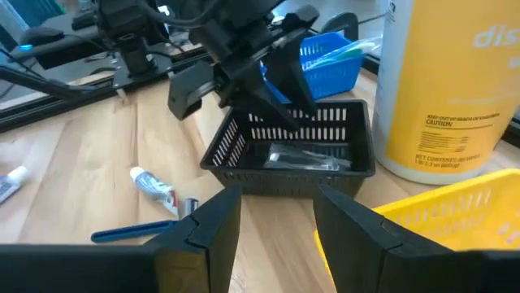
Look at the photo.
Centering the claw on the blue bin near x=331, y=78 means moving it 9.3 cm right and 1.7 cm up.
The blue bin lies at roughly 37.7 cm from the camera.
